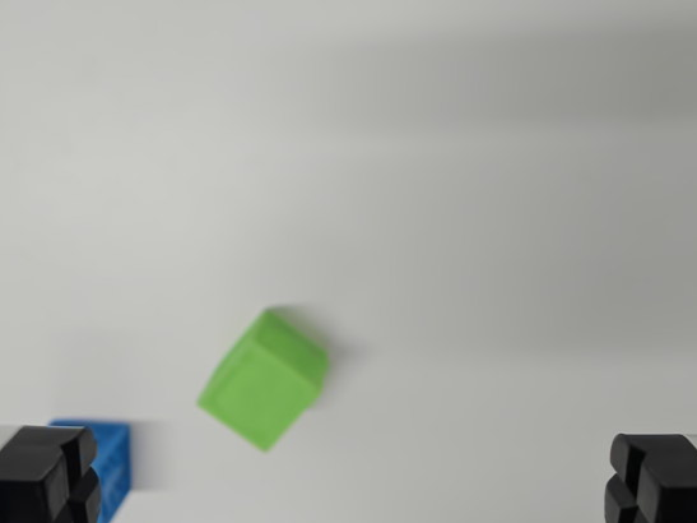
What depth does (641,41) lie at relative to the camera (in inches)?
14.95

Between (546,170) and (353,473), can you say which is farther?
(353,473)

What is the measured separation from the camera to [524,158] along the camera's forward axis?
39.9 cm

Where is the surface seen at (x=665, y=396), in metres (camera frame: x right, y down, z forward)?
(0.215, 0.091, 0.433)

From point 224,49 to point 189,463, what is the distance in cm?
28.1

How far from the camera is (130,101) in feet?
1.31

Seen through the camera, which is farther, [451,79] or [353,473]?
[353,473]

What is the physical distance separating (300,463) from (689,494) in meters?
0.39

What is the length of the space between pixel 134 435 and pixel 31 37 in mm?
264

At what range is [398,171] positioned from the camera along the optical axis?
0.40 meters

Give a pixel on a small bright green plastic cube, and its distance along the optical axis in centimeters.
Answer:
(265, 379), 38.4 centimeters

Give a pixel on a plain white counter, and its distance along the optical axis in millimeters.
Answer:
(484, 161), 400 millimeters

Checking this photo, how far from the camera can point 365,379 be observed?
0.44 m

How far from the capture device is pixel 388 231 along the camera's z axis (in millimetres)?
413

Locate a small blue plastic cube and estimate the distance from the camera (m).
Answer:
(108, 467), 0.422 m

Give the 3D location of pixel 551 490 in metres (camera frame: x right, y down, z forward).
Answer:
(0.144, 0.163, 0.454)

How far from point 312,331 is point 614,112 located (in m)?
0.23

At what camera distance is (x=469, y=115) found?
0.39 m

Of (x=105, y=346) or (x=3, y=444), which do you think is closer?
(x=3, y=444)

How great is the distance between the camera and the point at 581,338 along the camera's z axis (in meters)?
0.42
